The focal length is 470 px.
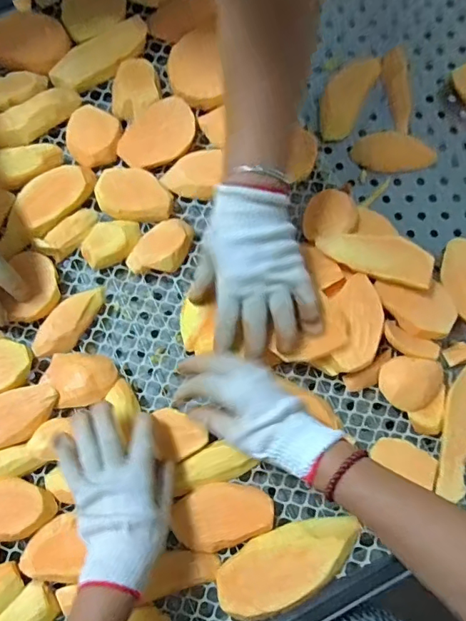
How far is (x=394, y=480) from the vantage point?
38.6cm

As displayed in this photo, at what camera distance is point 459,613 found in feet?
1.067

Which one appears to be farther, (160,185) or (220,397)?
(160,185)

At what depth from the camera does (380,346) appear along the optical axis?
0.572 metres

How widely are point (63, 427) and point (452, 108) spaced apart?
0.638 metres

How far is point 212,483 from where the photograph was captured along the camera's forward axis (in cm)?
46.9

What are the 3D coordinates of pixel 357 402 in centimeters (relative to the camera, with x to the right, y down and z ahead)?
(13.6, 11.1, 54.6)

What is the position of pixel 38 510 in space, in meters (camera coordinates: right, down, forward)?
(-0.199, 0.204, 0.421)

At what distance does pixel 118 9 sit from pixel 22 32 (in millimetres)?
126

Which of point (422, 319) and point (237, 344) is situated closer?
point (237, 344)

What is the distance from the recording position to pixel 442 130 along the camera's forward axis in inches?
28.25

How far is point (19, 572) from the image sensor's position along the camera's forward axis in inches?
15.70

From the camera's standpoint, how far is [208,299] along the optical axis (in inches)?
21.62

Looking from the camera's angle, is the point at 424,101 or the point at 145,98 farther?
the point at 424,101

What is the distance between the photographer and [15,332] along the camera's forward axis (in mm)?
530

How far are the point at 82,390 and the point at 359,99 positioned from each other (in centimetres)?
51.7

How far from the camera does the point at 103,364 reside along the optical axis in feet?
1.674

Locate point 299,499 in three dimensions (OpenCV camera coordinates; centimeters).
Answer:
(7.2, 21.0, 49.6)

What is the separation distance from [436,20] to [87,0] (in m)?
0.460

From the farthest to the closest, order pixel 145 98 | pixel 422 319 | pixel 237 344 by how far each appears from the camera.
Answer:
pixel 145 98 > pixel 422 319 > pixel 237 344

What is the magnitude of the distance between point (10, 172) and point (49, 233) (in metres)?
0.085

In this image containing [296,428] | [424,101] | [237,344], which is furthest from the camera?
[424,101]

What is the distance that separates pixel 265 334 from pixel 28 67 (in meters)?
0.459
